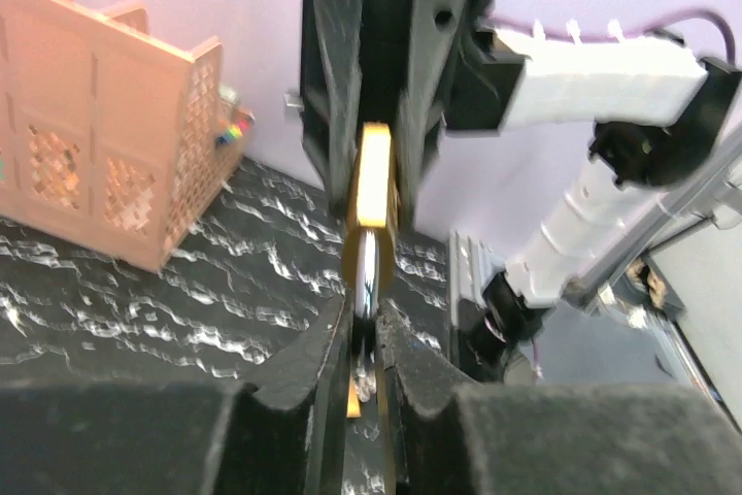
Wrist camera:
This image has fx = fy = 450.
Aligning the TCP with the orange lattice basket at (x=78, y=103) requires a shift to the left.
To be level with the orange lattice basket at (x=78, y=103), the gripper must still advance 29.5 cm.
